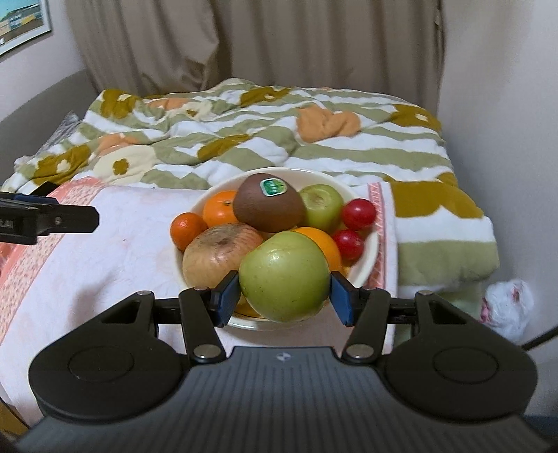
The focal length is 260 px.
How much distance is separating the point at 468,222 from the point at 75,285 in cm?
60.3

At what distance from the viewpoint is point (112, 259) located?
275 mm

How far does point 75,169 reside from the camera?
864 mm

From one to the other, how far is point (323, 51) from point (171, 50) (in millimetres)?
824

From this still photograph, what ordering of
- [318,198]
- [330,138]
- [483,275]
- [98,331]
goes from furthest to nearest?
[330,138], [483,275], [318,198], [98,331]

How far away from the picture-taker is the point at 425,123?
818 mm

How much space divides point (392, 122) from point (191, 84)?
3.648 ft

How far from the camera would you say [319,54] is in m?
1.133

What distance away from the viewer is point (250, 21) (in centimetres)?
104.3

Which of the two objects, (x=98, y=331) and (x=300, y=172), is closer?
(x=98, y=331)

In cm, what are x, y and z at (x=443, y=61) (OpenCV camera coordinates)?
(73.2, -69.9, 86.6)

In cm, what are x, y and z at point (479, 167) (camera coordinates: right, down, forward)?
(66.7, -16.0, 68.7)

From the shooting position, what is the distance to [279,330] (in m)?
0.205

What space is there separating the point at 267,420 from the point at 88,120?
1439mm

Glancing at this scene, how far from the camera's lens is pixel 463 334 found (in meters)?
0.054

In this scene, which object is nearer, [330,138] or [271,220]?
[271,220]

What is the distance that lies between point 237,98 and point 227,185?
911mm

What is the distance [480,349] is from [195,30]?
145.2 centimetres

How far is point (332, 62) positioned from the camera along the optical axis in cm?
114.7

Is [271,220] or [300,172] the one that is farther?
[300,172]

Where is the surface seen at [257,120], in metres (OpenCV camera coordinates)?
(-0.090, -0.341, 0.899)

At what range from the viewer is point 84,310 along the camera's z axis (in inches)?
8.72

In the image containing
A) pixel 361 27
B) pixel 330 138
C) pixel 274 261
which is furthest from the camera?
pixel 361 27
